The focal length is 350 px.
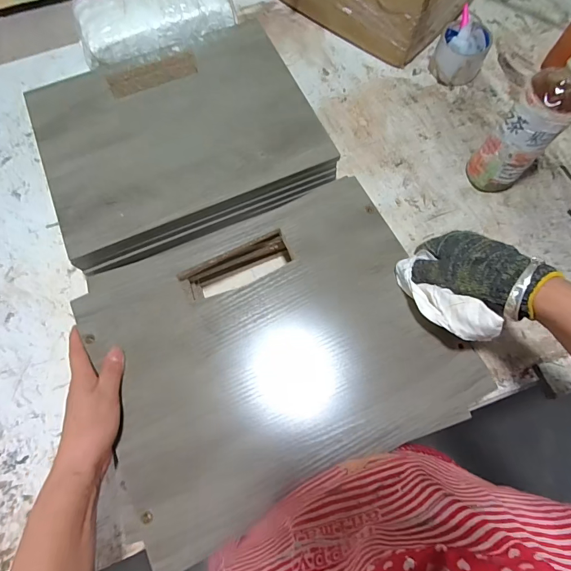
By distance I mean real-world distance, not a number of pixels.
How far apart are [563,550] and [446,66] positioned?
0.684 meters

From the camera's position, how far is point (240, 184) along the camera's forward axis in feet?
1.551

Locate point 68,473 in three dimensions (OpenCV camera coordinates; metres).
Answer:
(-0.187, 0.163, 0.301)

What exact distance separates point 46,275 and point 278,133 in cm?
39.5

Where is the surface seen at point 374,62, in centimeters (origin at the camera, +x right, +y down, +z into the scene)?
(16.6, -41.3, 65.1)

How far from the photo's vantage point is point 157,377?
377mm

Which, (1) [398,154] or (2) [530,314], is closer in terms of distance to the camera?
(2) [530,314]

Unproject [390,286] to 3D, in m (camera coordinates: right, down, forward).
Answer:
(0.123, 0.001, 0.405)

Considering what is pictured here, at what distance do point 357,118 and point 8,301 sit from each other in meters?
0.614

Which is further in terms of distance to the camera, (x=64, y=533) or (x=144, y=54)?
(x=144, y=54)

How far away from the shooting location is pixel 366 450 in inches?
13.60

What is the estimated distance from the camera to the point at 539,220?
1.751ft

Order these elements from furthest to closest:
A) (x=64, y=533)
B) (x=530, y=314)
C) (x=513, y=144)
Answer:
(x=513, y=144) → (x=530, y=314) → (x=64, y=533)

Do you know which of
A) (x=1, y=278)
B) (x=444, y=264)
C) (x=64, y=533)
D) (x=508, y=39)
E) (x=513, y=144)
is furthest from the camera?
(x=508, y=39)

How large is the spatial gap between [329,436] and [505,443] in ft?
4.049

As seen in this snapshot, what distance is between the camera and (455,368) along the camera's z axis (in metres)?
0.375

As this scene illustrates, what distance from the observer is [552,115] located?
41.1 cm

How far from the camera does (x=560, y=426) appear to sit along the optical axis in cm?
127.1

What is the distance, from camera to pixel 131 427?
0.359 meters

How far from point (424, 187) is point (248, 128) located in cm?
28.7

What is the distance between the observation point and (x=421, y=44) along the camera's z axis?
2.100 ft

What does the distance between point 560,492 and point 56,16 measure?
75.77 inches

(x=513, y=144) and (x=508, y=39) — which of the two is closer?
(x=513, y=144)
